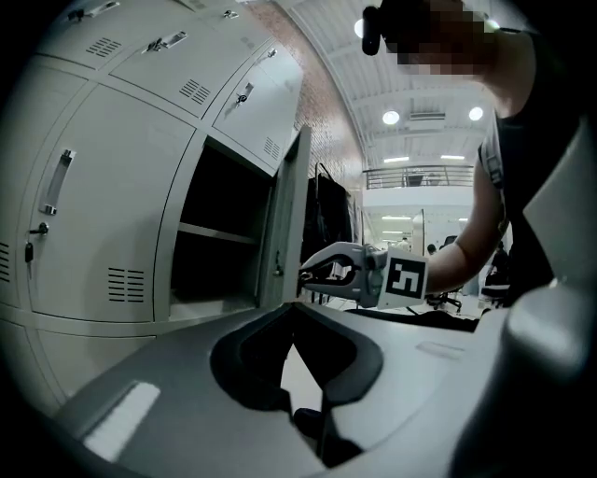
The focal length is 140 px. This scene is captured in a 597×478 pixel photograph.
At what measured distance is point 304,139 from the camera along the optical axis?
25.1cm

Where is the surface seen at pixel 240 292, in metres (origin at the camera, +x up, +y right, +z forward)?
(-0.203, -0.221, 0.483)

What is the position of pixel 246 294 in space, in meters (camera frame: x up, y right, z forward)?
(-0.203, -0.190, 0.470)

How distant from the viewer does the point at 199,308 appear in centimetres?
30.1

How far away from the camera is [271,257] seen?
0.338m

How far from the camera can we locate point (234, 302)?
39.8cm

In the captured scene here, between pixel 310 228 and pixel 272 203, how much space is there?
1.873ft

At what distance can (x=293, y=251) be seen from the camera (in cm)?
25.3

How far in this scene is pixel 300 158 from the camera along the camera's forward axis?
25.7 cm

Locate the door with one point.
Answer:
(284,224)

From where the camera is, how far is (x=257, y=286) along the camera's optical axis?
43.9 cm

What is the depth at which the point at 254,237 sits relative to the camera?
0.480m
